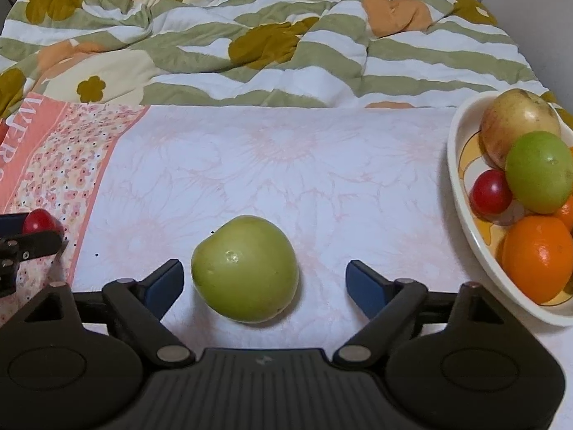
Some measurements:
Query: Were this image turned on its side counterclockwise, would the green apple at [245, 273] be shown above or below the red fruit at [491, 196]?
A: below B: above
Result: A
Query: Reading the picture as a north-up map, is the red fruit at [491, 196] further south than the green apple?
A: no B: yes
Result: A
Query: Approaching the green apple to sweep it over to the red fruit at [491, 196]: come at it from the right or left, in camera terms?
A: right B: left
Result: B
